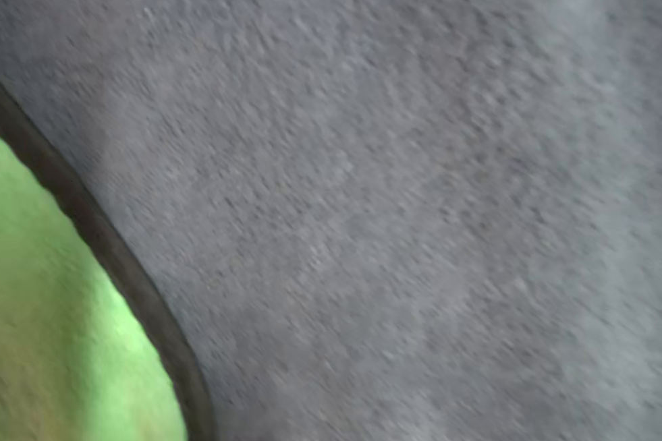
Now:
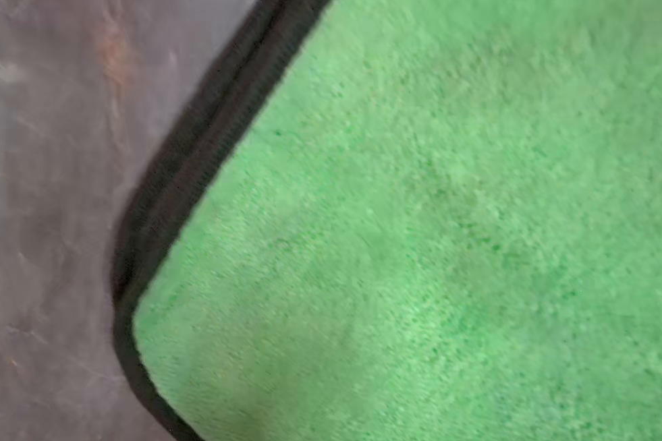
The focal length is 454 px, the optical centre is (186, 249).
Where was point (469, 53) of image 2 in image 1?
out of view
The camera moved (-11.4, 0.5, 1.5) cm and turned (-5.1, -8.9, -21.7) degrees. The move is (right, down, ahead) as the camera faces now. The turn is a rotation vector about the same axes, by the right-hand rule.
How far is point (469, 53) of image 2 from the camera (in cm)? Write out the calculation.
In image 1: out of view, so can't triangulate
Depth by eye ≈ 11.1 cm
